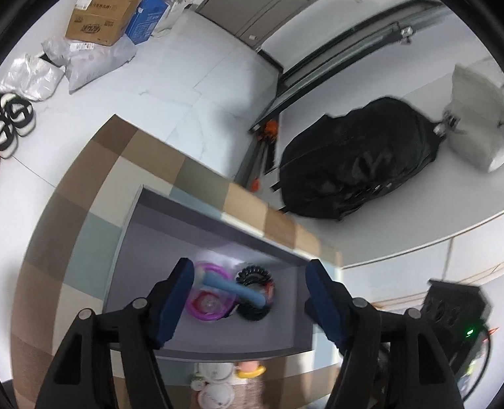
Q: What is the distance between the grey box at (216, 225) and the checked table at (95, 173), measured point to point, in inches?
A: 4.8 in
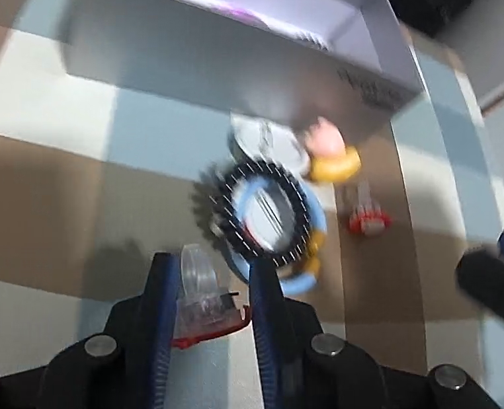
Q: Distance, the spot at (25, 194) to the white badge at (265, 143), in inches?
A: 4.8 in
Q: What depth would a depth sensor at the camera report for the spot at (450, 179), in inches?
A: 11.6 in
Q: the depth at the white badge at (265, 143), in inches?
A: 8.4 in
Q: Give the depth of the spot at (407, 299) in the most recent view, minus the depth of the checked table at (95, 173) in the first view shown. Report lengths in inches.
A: 3.5 in
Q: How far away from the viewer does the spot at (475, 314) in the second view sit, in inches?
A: 9.9 in
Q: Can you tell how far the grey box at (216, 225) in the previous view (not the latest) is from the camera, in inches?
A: 5.8 in
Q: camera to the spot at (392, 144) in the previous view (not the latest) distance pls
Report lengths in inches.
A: 13.7 in
